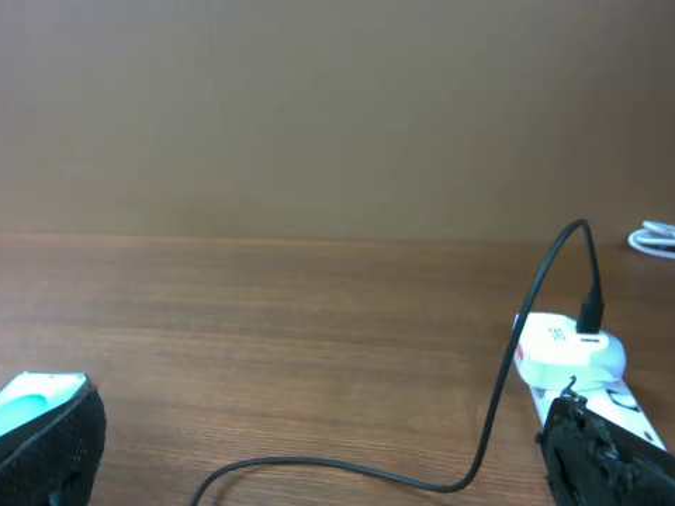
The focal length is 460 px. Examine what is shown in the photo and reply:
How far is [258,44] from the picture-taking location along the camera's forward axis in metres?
0.55

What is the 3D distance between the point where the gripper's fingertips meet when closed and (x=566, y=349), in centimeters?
28.8

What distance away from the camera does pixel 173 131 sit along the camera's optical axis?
0.60 meters

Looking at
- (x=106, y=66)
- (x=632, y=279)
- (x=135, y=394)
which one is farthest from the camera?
(x=106, y=66)

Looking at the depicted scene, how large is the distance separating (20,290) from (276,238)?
0.33 metres

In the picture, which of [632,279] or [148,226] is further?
[148,226]

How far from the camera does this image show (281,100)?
22.59 inches

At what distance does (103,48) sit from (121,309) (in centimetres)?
33.6

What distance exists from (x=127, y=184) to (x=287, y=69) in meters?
0.29

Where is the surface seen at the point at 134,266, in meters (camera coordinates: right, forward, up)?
(-0.265, 0.585, -0.017)

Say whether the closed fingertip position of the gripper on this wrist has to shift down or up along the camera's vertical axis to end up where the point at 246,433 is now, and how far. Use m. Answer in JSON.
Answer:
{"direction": "down", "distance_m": 0.098}

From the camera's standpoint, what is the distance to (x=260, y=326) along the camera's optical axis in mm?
457

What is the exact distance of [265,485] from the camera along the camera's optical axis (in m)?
0.29

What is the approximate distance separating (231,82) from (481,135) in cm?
32.1

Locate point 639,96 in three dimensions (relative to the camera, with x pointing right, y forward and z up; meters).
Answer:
(0.353, 0.540, 0.184)

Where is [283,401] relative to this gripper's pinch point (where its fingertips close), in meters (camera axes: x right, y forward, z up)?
(-0.040, 0.266, -0.083)

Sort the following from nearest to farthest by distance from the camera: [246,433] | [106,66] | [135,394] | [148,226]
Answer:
1. [246,433]
2. [135,394]
3. [106,66]
4. [148,226]

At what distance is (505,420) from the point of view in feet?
1.11

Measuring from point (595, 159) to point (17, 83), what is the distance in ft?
2.49

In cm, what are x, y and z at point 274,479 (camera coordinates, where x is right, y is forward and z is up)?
(-4.1, 29.5, -14.8)

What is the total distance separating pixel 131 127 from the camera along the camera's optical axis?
60.7cm

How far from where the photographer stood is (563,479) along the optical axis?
89mm

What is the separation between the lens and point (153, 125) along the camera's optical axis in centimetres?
60.3

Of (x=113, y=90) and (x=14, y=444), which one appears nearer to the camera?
(x=14, y=444)

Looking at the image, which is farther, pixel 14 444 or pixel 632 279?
pixel 632 279

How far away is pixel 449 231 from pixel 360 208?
0.413 ft

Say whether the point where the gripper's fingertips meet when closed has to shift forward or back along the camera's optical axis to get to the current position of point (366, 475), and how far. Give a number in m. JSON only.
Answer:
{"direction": "forward", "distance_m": 0.204}
